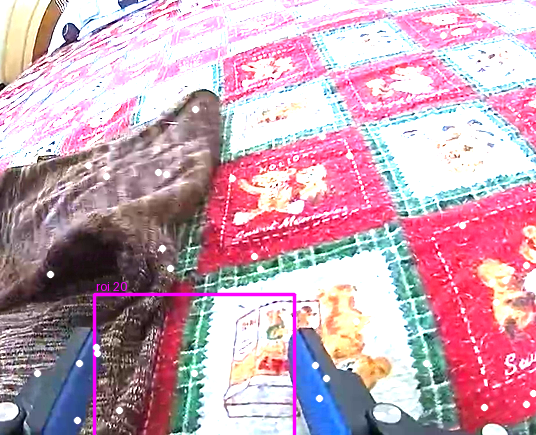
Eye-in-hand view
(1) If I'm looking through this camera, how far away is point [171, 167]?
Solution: 22.9 centimeters
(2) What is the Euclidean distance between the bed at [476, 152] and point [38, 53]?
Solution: 192.1 centimeters
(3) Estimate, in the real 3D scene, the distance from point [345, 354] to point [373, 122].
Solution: 15.6 centimeters
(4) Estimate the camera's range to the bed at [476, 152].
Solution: 18.4 centimeters
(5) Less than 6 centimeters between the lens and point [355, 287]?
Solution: No
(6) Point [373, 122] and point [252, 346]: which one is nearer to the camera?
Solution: Point [252, 346]
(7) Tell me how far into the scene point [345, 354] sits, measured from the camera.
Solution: 12.0 centimeters
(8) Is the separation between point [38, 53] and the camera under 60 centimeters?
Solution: No
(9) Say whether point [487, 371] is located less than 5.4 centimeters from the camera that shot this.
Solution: No
